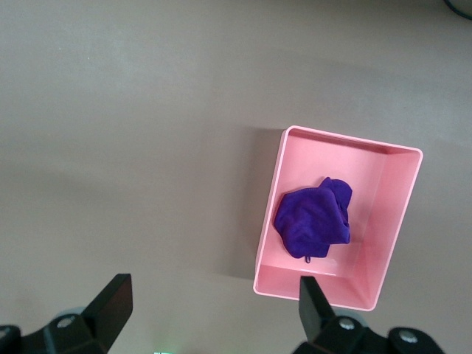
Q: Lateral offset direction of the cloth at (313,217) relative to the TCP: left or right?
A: right
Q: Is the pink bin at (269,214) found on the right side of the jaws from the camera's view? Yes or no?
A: Yes.
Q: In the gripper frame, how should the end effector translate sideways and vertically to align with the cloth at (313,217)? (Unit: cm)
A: right: 16.7 and down: 6.8
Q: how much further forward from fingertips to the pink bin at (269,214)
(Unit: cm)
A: 34.7
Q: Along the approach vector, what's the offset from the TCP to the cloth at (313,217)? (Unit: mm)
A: 403
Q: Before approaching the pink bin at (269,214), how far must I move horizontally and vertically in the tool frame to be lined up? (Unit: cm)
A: right: 7.1 and down: 4.7
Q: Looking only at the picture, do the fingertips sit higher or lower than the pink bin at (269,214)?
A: Lower.
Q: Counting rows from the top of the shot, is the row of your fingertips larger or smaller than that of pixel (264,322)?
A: Smaller.
